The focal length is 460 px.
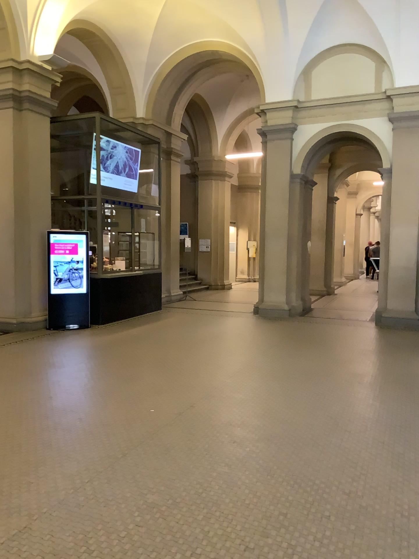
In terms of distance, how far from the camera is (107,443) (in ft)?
11.9

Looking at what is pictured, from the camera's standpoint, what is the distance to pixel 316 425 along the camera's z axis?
4.01 m

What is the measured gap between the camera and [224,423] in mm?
4043

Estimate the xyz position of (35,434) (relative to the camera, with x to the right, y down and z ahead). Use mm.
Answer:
(-1408, 1306, 3762)

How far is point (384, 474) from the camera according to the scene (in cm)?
322

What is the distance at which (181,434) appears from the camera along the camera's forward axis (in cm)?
381

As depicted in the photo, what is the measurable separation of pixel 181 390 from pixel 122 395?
0.61 metres

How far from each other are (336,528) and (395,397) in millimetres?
2346

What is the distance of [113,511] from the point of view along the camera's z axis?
274 cm

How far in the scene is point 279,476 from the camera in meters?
3.17

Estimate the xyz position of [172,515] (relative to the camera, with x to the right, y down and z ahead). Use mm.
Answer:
(-212, 1413, 2711)

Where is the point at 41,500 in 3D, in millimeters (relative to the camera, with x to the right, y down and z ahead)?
(-1017, 1378, 2822)

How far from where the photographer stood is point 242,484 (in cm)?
306

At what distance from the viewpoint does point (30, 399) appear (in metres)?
4.54
